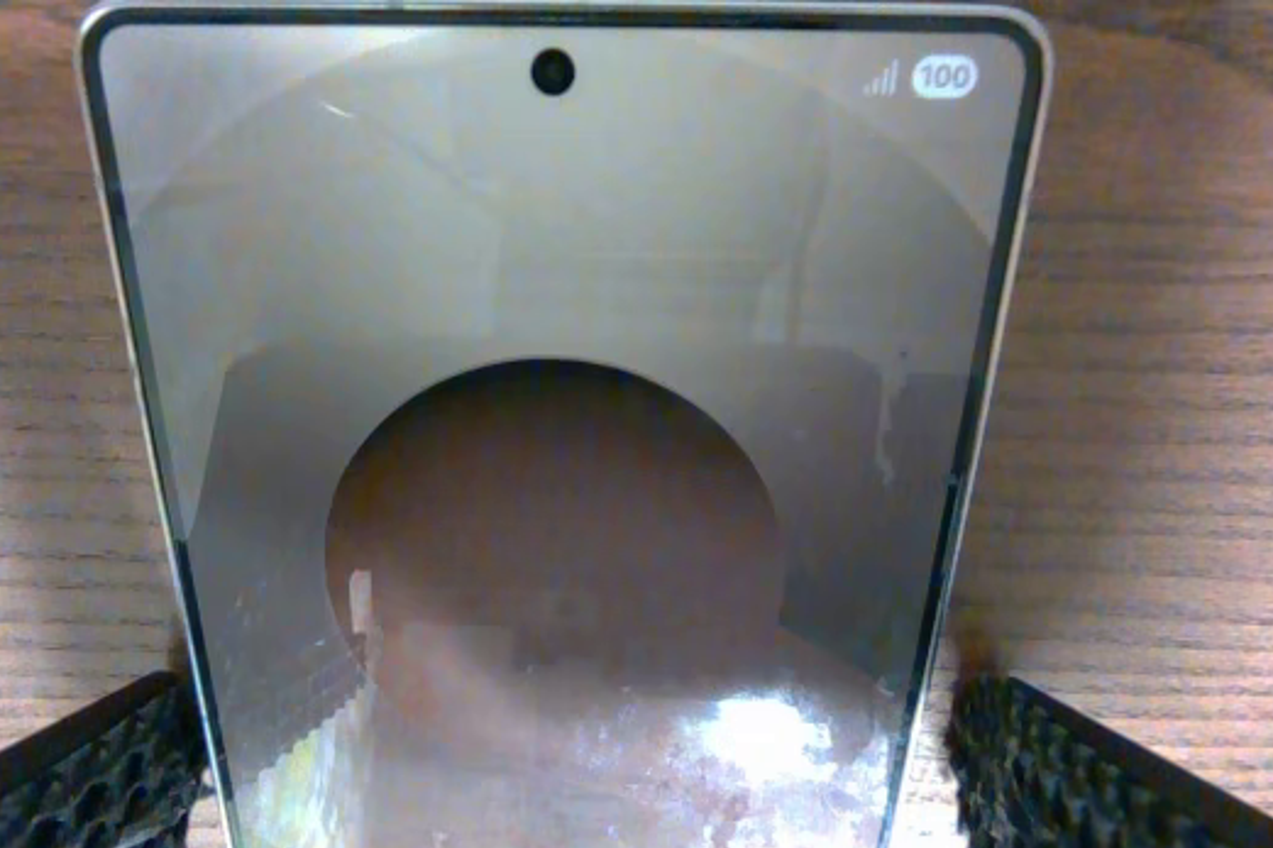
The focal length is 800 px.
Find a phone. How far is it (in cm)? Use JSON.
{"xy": [565, 257], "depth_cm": 7.2}
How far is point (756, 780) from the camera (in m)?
0.092
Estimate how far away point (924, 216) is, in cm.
7.1
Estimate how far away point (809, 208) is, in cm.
7.0
